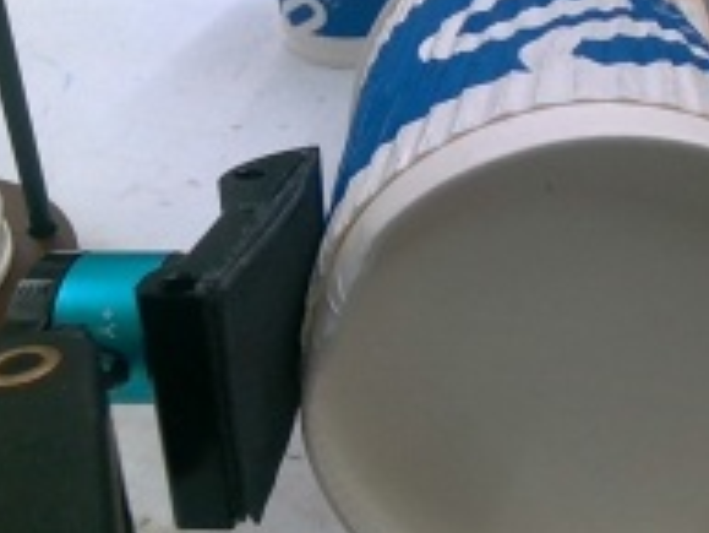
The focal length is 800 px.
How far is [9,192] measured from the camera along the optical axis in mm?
293

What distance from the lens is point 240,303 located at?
7.7 centimetres

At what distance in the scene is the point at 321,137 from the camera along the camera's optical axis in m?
0.342

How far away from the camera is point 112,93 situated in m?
0.365

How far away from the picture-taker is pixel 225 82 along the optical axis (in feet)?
1.233

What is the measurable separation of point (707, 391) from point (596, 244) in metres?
0.021

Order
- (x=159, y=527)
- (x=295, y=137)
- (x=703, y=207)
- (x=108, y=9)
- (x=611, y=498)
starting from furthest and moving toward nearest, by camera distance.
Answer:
1. (x=108, y=9)
2. (x=295, y=137)
3. (x=159, y=527)
4. (x=611, y=498)
5. (x=703, y=207)

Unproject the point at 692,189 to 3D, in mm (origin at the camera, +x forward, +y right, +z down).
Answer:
(63, 28, -6)

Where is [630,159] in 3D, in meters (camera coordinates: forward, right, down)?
(0.062, 0.023, -0.009)

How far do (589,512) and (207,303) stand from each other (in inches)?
1.82

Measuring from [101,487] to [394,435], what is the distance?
33mm

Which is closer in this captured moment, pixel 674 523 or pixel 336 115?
pixel 674 523

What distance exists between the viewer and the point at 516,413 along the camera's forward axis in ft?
0.264

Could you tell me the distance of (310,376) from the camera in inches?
3.31

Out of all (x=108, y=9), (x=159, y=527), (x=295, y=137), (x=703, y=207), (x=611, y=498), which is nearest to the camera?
(x=703, y=207)

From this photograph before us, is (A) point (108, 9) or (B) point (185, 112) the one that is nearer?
(B) point (185, 112)

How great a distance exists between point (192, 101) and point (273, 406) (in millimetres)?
295

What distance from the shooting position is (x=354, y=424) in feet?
0.276

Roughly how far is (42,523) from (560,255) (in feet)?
0.143

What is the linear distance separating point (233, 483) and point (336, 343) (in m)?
0.016

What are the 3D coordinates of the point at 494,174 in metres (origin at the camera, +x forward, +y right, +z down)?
(0.065, 0.012, -0.008)

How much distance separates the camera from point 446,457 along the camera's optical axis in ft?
0.277

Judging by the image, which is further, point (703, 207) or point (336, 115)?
point (336, 115)
